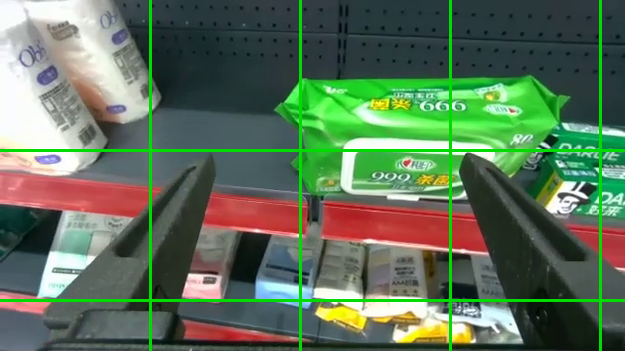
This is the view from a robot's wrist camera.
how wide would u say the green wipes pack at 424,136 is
Around 10.9 cm.

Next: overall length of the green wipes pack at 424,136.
Around 18.9 cm.

